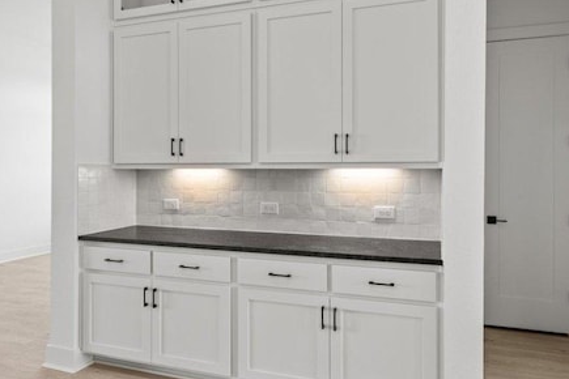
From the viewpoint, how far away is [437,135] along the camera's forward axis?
2.53m

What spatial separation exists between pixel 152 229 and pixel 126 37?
132 cm

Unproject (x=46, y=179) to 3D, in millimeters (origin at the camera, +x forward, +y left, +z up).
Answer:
(7320, 3593, 151)

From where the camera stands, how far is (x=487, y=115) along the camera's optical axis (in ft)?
12.8

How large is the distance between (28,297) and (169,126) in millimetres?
2870

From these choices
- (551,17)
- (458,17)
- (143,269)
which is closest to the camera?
(458,17)

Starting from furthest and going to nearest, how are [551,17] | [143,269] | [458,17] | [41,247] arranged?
1. [41,247]
2. [551,17]
3. [143,269]
4. [458,17]

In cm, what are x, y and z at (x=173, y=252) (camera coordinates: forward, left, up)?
(285, 65, -37)

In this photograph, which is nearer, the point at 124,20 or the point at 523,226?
the point at 124,20

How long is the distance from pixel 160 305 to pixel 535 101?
10.4 ft

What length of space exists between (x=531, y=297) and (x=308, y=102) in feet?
8.30

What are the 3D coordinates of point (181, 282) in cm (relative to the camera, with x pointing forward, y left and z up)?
(284, 60, -54)

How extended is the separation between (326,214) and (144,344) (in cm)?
137

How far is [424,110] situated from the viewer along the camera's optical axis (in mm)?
2553

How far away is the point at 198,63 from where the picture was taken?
9.94 ft

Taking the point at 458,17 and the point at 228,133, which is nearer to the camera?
the point at 458,17

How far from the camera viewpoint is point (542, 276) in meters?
3.83

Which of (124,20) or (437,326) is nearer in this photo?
(437,326)

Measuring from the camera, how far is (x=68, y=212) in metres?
3.08

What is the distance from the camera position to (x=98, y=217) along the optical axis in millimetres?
3240

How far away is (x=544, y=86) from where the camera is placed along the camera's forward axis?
3.75m

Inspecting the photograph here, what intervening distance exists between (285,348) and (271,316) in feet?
0.59

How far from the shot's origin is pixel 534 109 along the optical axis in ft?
12.4
